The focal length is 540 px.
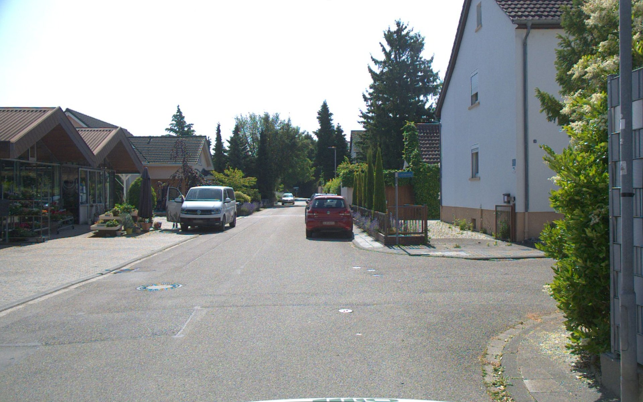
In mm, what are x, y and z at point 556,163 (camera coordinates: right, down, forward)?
(2082, -295, 4906)

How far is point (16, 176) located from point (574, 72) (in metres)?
20.9

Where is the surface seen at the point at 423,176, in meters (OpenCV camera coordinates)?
(5.50, -1.16, 30.80)

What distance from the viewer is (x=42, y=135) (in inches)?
760

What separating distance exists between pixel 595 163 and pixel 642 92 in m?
1.16

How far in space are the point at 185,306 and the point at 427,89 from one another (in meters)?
53.4

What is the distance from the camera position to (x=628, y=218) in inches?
153

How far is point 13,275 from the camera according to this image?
1169 cm

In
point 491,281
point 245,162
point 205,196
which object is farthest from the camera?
point 245,162

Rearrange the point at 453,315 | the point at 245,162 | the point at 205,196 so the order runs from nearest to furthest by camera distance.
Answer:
the point at 453,315, the point at 205,196, the point at 245,162

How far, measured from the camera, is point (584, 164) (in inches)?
188

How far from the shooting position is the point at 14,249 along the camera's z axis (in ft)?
54.2

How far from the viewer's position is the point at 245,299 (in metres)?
8.17

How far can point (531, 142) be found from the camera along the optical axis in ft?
54.6

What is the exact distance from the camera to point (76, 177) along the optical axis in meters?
29.8

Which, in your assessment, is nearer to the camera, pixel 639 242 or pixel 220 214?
pixel 639 242

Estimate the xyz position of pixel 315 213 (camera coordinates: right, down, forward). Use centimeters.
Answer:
(-41, 55, 1947)

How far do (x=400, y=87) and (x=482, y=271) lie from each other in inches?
1902

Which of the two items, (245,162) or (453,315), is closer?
(453,315)

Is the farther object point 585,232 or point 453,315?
point 453,315

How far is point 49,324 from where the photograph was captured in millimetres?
6807

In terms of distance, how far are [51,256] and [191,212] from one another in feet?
28.2

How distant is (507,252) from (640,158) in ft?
35.8
